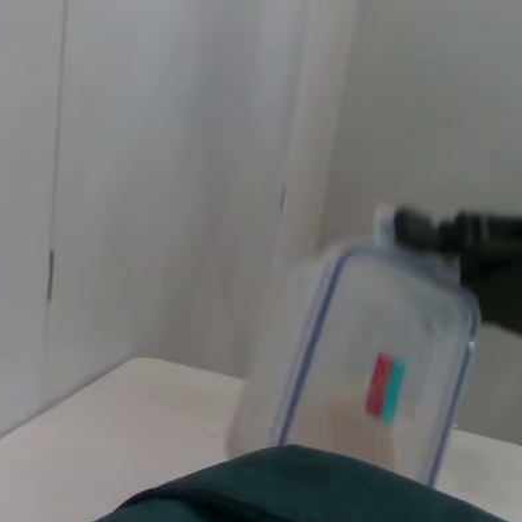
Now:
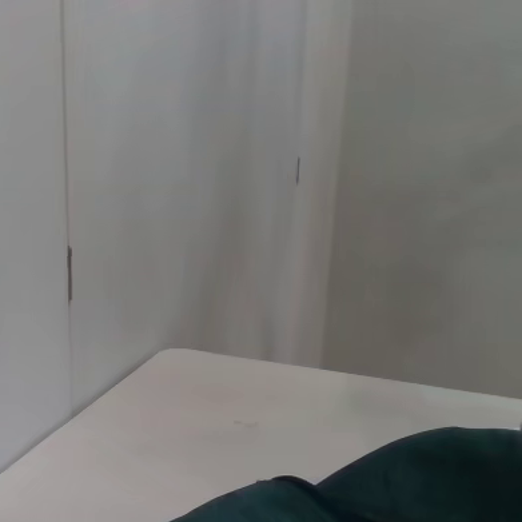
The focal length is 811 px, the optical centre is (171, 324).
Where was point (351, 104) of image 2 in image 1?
[340, 137]
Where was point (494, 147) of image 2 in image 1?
[474, 191]
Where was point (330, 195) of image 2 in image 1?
[313, 223]
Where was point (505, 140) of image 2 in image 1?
[484, 185]
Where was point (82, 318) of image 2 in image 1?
[56, 321]
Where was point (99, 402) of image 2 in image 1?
[67, 404]
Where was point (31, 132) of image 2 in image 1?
[21, 142]
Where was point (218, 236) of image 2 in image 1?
[197, 254]
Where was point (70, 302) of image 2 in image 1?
[46, 305]
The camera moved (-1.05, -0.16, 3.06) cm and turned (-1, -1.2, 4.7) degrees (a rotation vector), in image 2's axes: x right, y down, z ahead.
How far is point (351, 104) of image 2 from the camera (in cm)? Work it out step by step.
Same point in image 1: (340, 137)
Lens distortion: small
Without the rotation = (340, 137) rotated by (1, 1.2, -4.7) degrees = (342, 107)
Shift in x = 342 - 351 = -9 px, too small to triangulate
Depth ≈ 161.2 cm
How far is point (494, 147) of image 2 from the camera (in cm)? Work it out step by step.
Same point in image 1: (474, 191)
Lens distortion: small
Without the rotation = (474, 191) rotated by (1, 1.2, -4.7) degrees = (482, 150)
Shift in x = 482 - 494 = -12 px
Pixels from centre = 482 - 171 = 311 px
Depth = (focal length * move right - pixels from centre * move ahead) / shift = (811 * (-1.05) - 311 * 3.06) / (-12) = (-851.55 - 951.66) / (-12) = -1803.21 / (-12) = 150.3 cm
